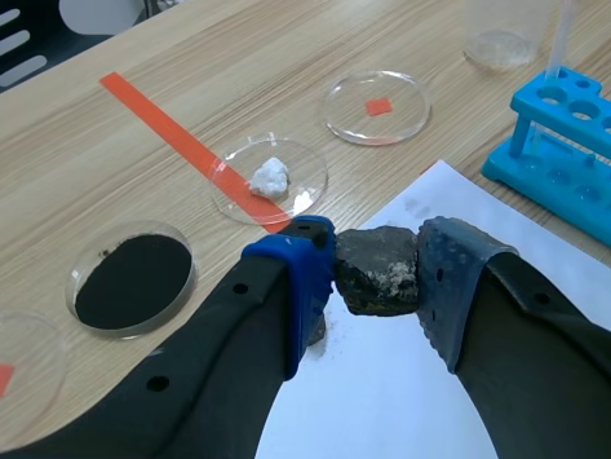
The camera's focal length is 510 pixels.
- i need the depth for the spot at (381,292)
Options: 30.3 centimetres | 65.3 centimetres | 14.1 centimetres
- 14.1 centimetres
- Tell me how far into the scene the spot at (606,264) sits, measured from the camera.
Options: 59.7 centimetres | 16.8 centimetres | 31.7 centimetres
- 31.7 centimetres
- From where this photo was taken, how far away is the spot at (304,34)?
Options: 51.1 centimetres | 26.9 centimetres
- 51.1 centimetres
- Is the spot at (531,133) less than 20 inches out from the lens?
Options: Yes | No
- Yes
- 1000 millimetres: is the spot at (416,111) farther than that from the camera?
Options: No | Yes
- No
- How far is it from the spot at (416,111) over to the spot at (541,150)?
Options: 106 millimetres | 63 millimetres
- 106 millimetres
